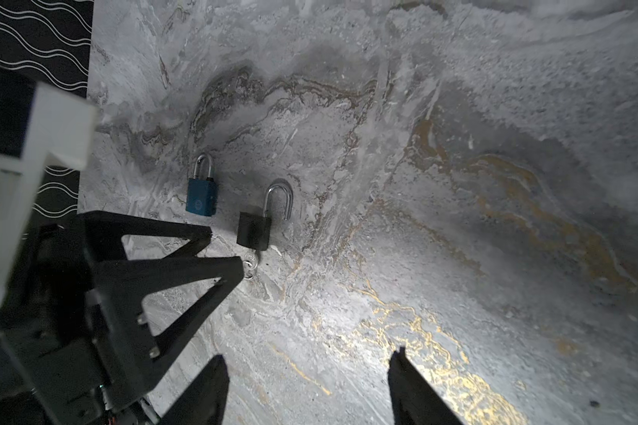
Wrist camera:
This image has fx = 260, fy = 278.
To withdraw sideways from the blue padlock at (202, 188), should the gripper move to the left or to the right?

Right.

To line up with the black padlock at (253, 231), should the gripper sidestep left or right?

Left.

Would moving the gripper ahead by 60 millimetres leave its fingertips short of the black padlock at (253, 231)? Reply YES or NO.

YES.

fingertips past the blue padlock at (202, 188) after moving the gripper 96 millimetres forward? Reply YES or NO.

NO.

